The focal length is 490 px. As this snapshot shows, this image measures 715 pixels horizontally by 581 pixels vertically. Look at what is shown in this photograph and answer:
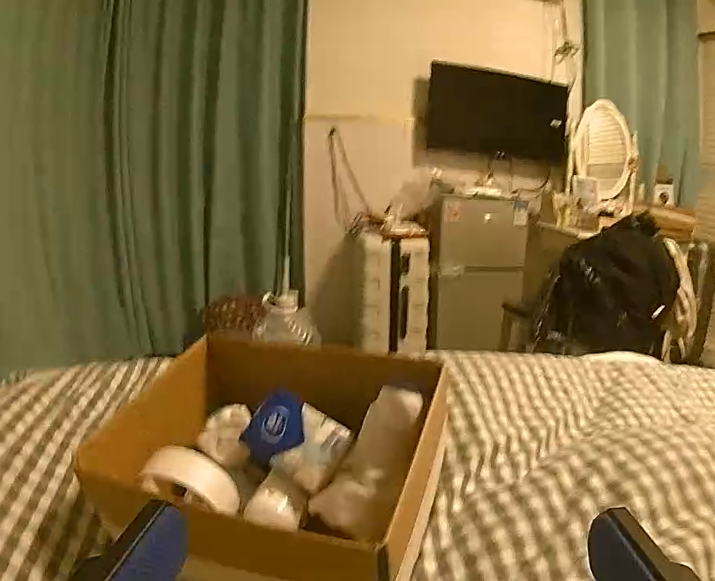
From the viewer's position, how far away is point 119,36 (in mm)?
1855

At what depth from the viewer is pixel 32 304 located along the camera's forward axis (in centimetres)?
128.3

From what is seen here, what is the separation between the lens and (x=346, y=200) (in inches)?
87.48

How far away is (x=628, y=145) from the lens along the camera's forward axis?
2.203 meters

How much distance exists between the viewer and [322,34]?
6.800ft

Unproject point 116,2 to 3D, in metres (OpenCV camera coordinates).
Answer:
(-1.125, -1.384, 1.812)

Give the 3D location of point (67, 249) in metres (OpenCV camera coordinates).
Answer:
(-1.058, -0.184, 1.581)

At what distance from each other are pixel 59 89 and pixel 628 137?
2558 millimetres

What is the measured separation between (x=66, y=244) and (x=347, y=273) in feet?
4.083

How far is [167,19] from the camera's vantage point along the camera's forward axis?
6.393 feet

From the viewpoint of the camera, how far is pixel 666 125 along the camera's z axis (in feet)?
7.391

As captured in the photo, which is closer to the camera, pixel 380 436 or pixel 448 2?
pixel 380 436

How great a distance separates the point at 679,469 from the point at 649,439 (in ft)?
0.158

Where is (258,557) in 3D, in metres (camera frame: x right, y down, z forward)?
(-0.054, 0.137, 0.226)

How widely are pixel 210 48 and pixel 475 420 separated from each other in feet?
7.216

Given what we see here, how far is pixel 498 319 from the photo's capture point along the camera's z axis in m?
2.026

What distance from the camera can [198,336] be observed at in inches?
90.73

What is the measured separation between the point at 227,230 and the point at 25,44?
1.323 metres

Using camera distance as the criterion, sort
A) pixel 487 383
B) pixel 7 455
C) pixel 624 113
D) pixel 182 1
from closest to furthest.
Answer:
1. pixel 7 455
2. pixel 487 383
3. pixel 182 1
4. pixel 624 113

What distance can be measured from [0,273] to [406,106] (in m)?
1.774

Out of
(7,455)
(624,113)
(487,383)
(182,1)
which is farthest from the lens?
(624,113)

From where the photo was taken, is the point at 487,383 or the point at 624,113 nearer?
the point at 487,383
